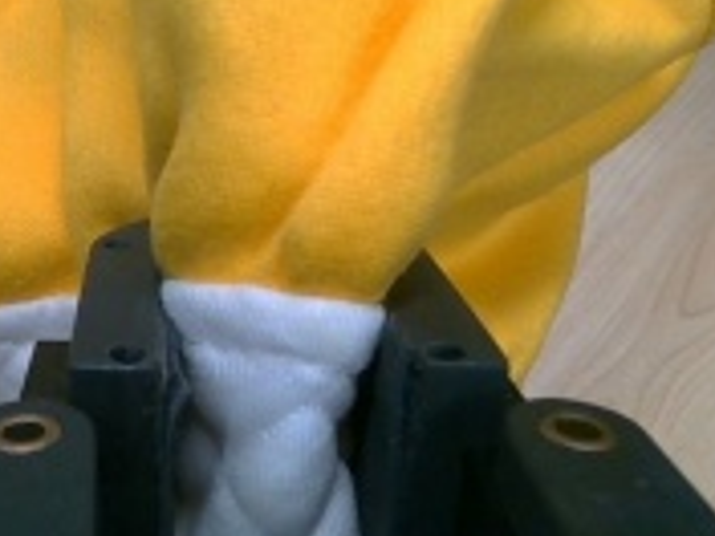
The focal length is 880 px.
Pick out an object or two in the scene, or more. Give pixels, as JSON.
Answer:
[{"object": "bunched cloth", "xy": [351, 22]}]

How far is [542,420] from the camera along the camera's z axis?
7.8cm

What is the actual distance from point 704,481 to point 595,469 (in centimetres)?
30.0

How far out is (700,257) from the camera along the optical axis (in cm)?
39.9

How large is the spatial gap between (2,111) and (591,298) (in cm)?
29.6

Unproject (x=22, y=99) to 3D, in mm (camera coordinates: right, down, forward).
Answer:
(-50, -25, 124)

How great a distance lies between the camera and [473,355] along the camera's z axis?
8.1cm

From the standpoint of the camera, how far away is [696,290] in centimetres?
39.1

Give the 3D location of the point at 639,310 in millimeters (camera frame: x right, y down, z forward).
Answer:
(108, 16, 381)

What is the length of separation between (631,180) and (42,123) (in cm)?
33.4

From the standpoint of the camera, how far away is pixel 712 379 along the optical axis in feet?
1.215

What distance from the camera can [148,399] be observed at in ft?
0.245

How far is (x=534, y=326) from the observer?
0.152 metres

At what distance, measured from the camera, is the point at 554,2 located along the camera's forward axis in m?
0.093
